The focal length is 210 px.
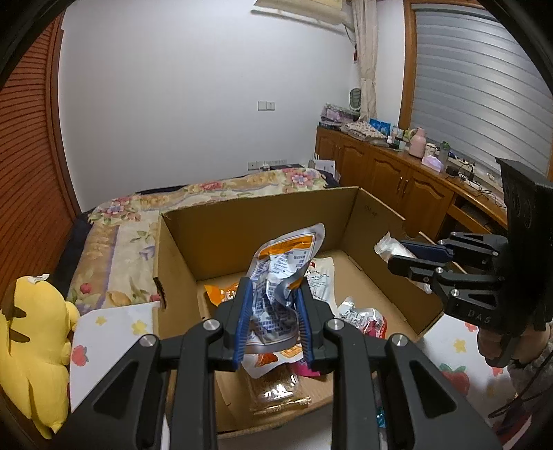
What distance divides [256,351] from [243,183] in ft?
3.787

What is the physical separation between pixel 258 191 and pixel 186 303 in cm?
98.2

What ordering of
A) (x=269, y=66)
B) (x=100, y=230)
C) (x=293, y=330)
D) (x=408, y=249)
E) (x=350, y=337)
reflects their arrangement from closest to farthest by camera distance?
(x=350, y=337), (x=293, y=330), (x=408, y=249), (x=100, y=230), (x=269, y=66)

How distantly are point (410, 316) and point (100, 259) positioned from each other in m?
0.895

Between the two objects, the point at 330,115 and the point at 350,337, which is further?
the point at 330,115

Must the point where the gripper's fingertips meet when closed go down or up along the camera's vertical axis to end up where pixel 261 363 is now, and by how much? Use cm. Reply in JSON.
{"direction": "down", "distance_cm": 8.6}

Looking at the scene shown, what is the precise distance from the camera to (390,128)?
1.574 meters

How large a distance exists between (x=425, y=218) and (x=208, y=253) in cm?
141.1

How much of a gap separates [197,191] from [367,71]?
1.853m

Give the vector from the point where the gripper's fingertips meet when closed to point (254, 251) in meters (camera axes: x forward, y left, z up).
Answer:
(0.183, 0.030, 0.004)

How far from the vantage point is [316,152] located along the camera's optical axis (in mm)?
2195

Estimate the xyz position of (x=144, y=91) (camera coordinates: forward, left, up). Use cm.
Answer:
(119.2, 104.2, 111.3)

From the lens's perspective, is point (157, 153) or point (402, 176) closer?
point (402, 176)

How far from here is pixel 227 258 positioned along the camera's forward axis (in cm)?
30.1

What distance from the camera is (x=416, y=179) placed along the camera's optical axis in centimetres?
116.3

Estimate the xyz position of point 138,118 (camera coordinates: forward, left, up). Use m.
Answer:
(1.306, 1.121, 0.917)

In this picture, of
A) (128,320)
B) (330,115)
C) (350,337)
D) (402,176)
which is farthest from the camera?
(330,115)

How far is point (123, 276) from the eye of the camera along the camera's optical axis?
0.566m

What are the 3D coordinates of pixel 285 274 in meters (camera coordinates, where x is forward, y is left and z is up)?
(0.108, -0.006, -0.023)

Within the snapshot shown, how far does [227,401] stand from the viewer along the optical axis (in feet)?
0.540

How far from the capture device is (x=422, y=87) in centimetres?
117.2

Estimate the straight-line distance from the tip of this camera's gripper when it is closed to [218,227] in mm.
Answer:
161

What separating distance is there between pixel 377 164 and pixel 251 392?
1676mm

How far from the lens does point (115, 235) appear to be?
0.718m

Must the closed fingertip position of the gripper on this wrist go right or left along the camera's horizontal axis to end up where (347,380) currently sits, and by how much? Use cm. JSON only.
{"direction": "right", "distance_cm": 2.2}

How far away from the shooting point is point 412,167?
116.9 cm

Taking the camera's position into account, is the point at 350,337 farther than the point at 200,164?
No
